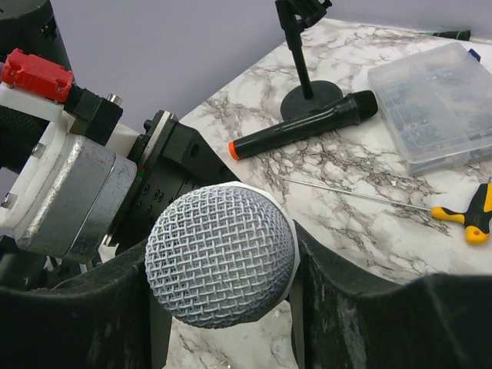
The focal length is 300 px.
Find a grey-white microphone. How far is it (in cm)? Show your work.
Location: (223, 250)
Edge pixels: (146, 271), (296, 240)
Size in pixels = √((296 - 146)² + (271 - 240)²) = 153 px
Actual size ≈ 5.1 cm
Depth = focal length · actual size / size in pixels = 300 · 5.1 / 153 = 10.0 cm
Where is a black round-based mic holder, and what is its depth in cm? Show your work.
Location: (296, 107)
Edge pixels: (280, 110), (335, 85)
Size in pixels = √((335 - 280)² + (110 - 85)²) = 60 px
Actual size ≈ 10.5 cm
Depth = focal length · actual size / size in pixels = 300 · 10.5 / 60 = 52.5 cm
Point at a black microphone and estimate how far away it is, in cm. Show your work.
Location: (357, 107)
Edge pixels: (233, 158), (375, 100)
Size in pixels = √((375 - 233)² + (158 - 100)²) = 153 px
Actual size ≈ 24.0 cm
Depth = focal length · actual size / size in pixels = 300 · 24.0 / 153 = 47.1 cm
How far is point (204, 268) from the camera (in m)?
0.093
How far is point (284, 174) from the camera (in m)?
0.471
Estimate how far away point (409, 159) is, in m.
0.364
